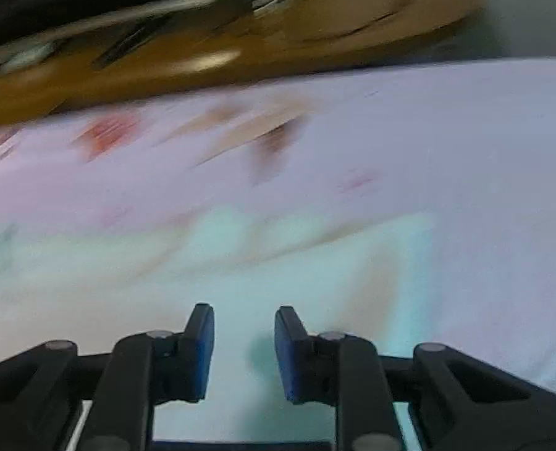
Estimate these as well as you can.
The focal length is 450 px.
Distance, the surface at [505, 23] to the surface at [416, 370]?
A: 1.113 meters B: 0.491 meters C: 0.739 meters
A: 1.113 meters
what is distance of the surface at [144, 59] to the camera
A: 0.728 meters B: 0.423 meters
A: 0.728 meters
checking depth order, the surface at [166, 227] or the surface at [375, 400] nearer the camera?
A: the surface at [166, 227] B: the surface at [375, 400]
B: the surface at [375, 400]
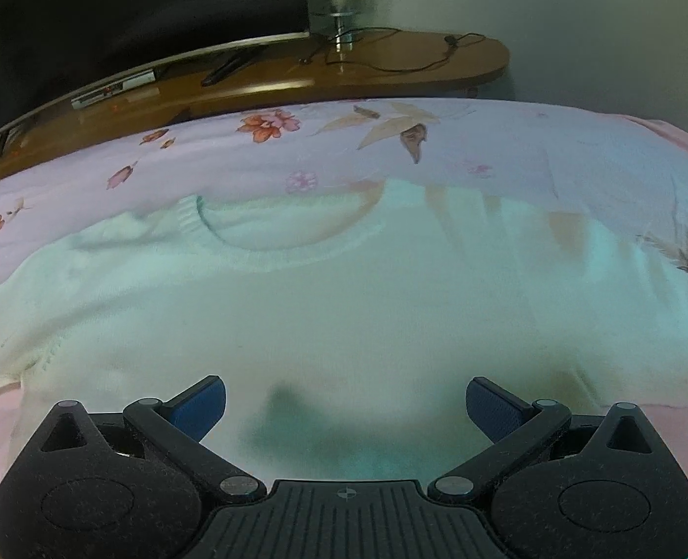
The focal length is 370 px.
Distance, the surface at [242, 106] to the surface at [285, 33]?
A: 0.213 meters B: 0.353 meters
A: 0.213 meters
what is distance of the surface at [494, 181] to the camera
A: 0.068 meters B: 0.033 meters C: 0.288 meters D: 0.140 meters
C: 0.288 meters
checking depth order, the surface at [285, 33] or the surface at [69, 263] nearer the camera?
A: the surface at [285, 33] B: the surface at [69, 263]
B: the surface at [69, 263]
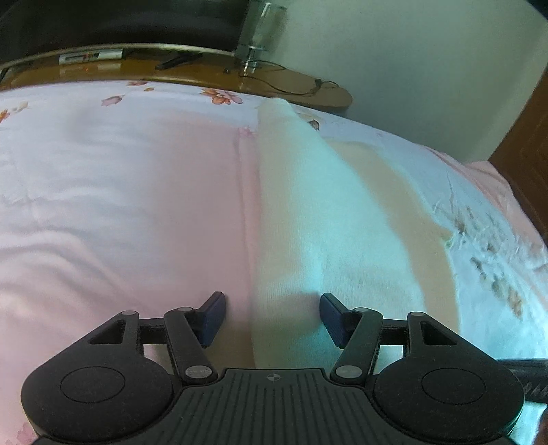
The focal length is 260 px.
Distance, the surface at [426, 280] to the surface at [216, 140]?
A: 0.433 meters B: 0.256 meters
B: 0.256 meters
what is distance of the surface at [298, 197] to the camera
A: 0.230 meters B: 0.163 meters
B: 0.163 meters
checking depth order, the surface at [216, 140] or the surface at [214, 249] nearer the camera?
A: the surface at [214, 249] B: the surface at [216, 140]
A: the surface at [214, 249]
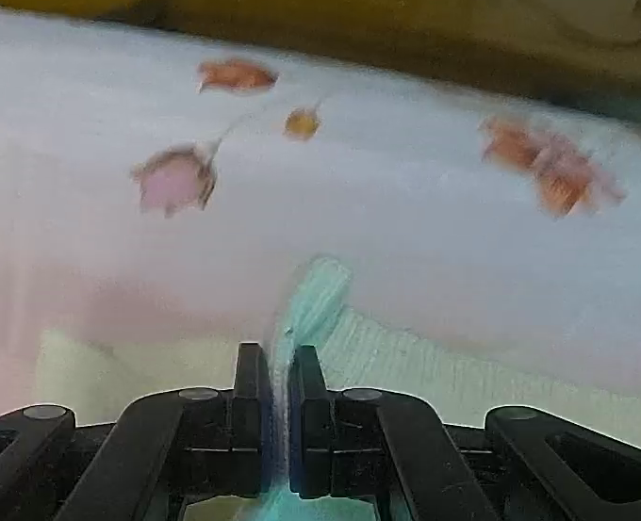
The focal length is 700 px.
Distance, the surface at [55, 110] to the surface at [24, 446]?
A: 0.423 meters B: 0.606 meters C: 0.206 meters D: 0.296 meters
C: 0.206 meters
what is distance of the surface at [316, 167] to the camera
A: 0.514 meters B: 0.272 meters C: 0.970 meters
B: 0.272 meters
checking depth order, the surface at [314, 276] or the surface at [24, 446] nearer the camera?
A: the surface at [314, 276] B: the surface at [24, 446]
B: the surface at [24, 446]
